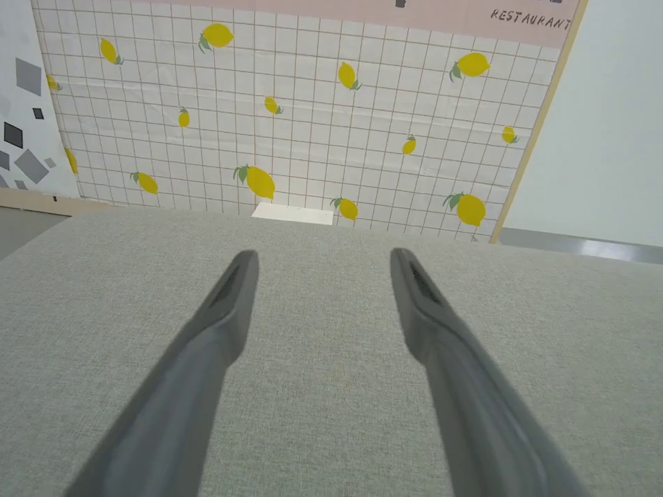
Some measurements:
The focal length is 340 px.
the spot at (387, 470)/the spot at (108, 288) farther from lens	spot at (108, 288)
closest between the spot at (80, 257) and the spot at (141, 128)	spot at (80, 257)
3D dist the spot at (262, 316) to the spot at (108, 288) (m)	0.147
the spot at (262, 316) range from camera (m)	0.279
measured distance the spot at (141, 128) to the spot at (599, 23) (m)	1.206
